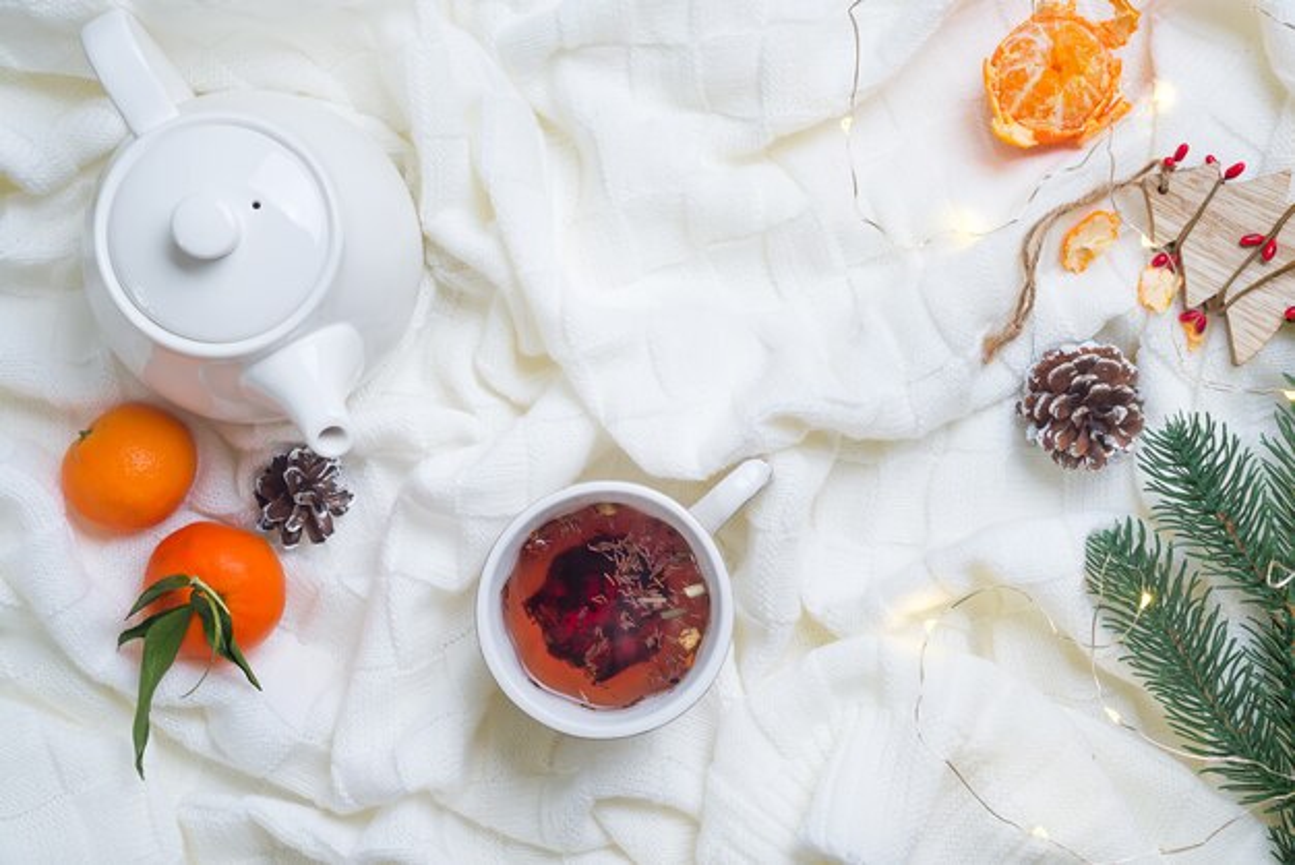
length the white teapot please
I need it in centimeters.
about 17.4 centimetres
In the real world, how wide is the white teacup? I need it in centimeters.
about 9.5 centimetres
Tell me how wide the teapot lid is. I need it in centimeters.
about 8.5 centimetres
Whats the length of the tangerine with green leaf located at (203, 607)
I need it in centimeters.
about 9.9 centimetres
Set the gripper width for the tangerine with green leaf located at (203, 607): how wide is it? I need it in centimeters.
about 5.1 centimetres
